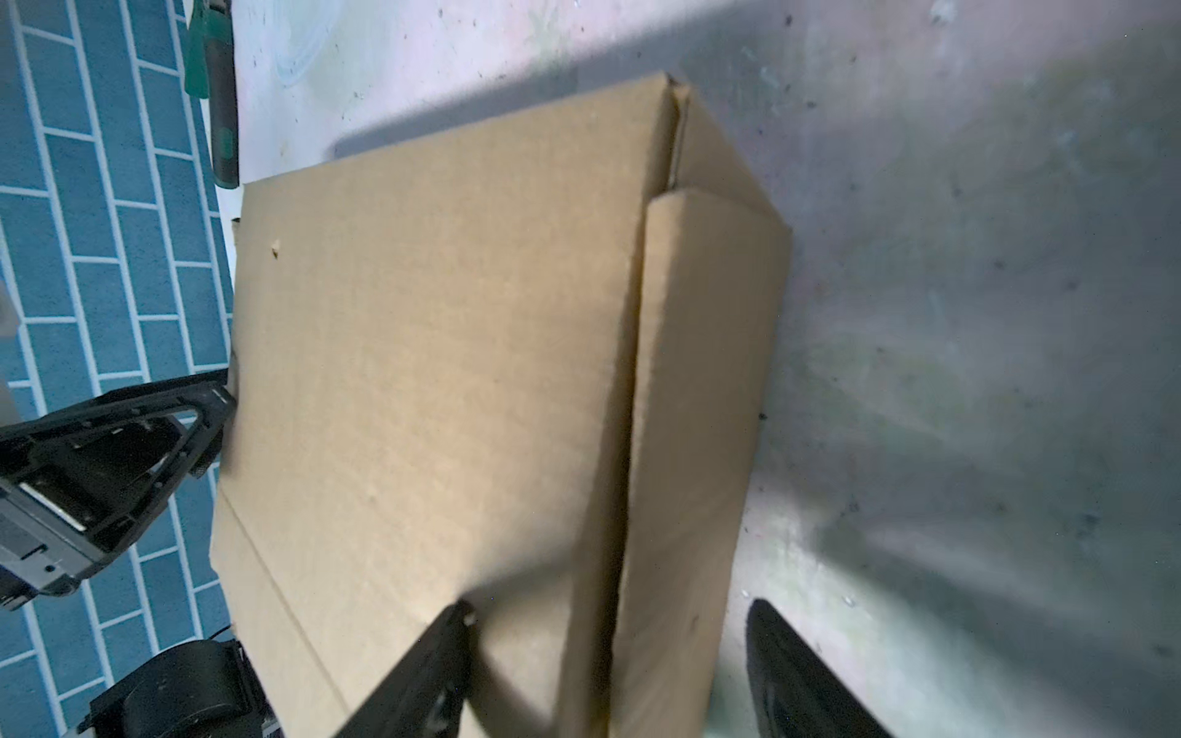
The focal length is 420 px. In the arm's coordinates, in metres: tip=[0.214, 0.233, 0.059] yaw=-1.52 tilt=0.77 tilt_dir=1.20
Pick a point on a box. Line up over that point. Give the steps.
Box: at (510, 288)
Where the gripper would land: (598, 619)
Error right in the picture ≈ -0.015 m
Error up in the picture ≈ 0.069 m
Picture right, in the arm's axes = (cos(yaw), sin(yaw)) = (cos(-1.52), sin(-1.52)) = (0.051, -0.999)
Picture up, in the arm's axes = (-sin(yaw), cos(yaw)) = (0.999, 0.051)
Move = error right × picture right + error up × picture up = -0.015 × (0.051, -0.999) + 0.069 × (0.999, 0.051) = (0.068, 0.019) m
Target = tip + move = (0.214, 0.233) + (0.068, 0.019) = (0.282, 0.252) m
Length of the move = √(0.068² + 0.019²) = 0.071 m
Lined up already (within 0.02 m)? 0.071 ≥ 0.02, so no
